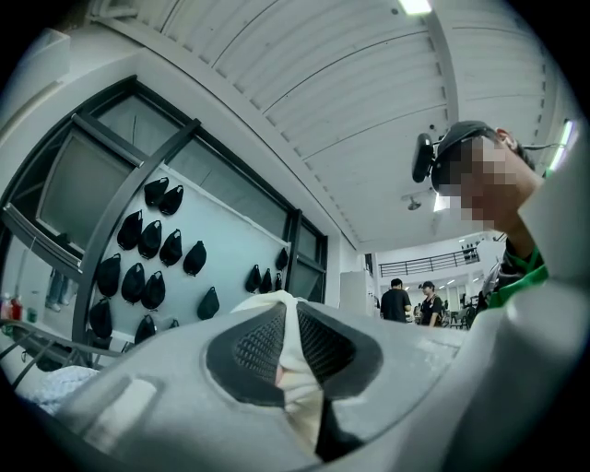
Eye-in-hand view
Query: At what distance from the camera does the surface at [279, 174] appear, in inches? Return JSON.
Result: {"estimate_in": 61.4}
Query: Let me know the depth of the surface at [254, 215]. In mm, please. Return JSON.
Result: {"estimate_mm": 1594}
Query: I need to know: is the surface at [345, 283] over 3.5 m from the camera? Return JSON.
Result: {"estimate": false}
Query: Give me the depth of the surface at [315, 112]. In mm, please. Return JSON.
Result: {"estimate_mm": 1130}
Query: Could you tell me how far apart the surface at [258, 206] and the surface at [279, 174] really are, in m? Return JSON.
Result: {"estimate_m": 0.463}
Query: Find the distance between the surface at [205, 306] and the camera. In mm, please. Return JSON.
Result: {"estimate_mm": 845}
